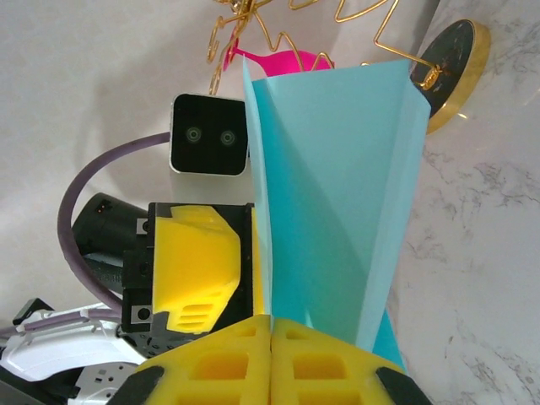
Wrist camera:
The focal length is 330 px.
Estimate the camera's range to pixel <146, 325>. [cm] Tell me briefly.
The estimated depth of pixel <146, 325> from the camera is 17.0 centimetres.
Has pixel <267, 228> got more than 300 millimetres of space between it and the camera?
No
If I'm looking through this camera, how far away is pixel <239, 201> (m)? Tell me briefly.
From the lens, pixel <239, 201> is about 0.198 metres away.
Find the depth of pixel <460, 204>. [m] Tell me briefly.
Looking through the camera, pixel <460, 204> is about 0.354 metres away.
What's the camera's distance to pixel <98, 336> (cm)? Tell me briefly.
Along the camera's viewing axis, pixel <98, 336> is 30.2 centimetres out.
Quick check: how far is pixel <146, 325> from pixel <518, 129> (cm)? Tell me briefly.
Taking depth into account, pixel <146, 325> and pixel <518, 129> are 35.5 centimetres apart.
